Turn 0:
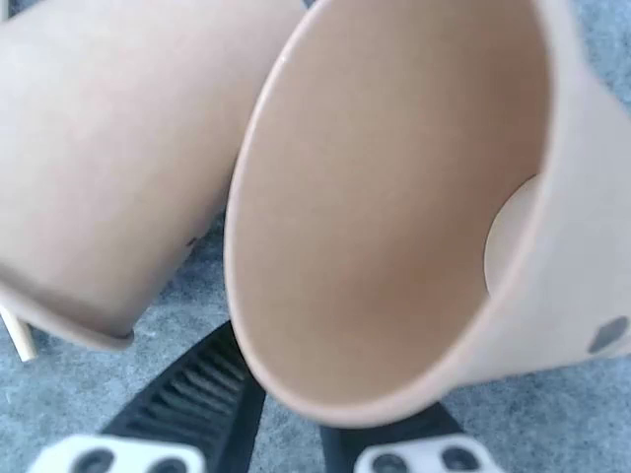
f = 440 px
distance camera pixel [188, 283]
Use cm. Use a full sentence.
From the viewpoint of this photo, pixel [188, 283] is 14.4 cm away.
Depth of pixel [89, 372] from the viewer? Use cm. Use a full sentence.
Pixel [89, 372] has a depth from the camera of 14.1 cm.
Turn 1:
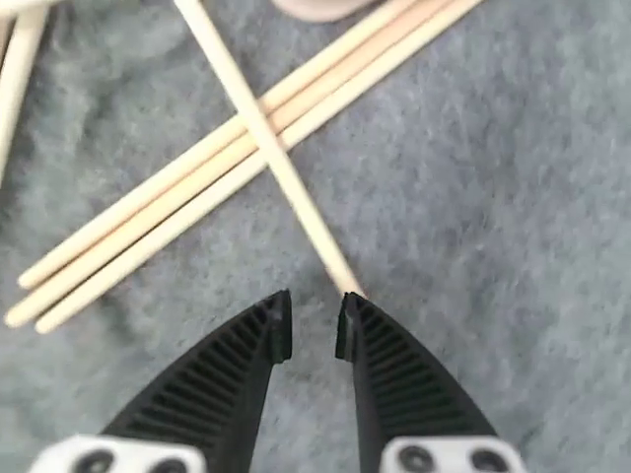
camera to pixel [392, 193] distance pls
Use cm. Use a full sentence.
Pixel [392, 193] is at a depth of 14.7 cm.
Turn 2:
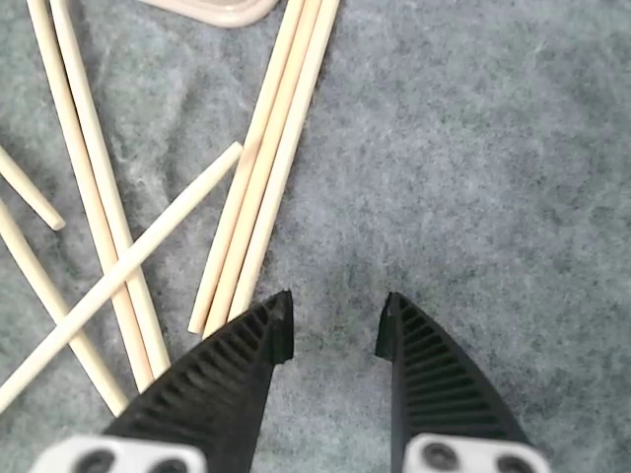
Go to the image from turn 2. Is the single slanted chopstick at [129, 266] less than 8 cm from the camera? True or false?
False.
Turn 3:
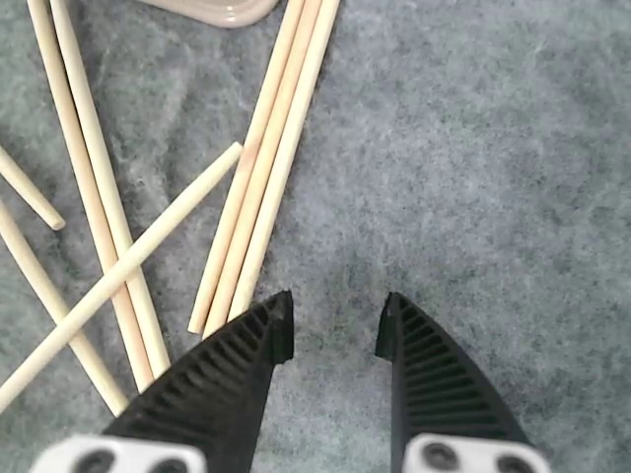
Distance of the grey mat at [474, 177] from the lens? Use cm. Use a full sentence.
Measured from the camera, the grey mat at [474, 177] is 13.8 cm away.
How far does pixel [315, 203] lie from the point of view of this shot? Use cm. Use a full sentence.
Looking through the camera, pixel [315, 203] is about 14.3 cm away.
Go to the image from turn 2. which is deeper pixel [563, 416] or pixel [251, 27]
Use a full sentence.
Out of pixel [563, 416] and pixel [251, 27], the one further from the camera is pixel [251, 27].
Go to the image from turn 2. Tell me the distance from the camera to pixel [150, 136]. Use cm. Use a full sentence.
Along the camera's viewing axis, pixel [150, 136] is 15.1 cm out.
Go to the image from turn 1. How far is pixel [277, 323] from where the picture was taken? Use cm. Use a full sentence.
The picture puts pixel [277, 323] at a depth of 11.5 cm.
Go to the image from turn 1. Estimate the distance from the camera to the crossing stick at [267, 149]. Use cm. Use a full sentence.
The crossing stick at [267, 149] lies at roughly 13.3 cm from the camera.
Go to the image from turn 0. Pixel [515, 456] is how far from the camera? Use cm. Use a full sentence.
Relative to the camera, pixel [515, 456] sits at a depth of 13.5 cm.
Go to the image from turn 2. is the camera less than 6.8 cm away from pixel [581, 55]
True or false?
False.
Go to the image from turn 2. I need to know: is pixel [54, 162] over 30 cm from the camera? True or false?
False.
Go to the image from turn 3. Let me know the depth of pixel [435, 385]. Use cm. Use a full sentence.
Pixel [435, 385] lies at roughly 9.3 cm from the camera.
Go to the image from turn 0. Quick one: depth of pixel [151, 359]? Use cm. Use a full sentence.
From the look of it, pixel [151, 359] is 14.1 cm from the camera.
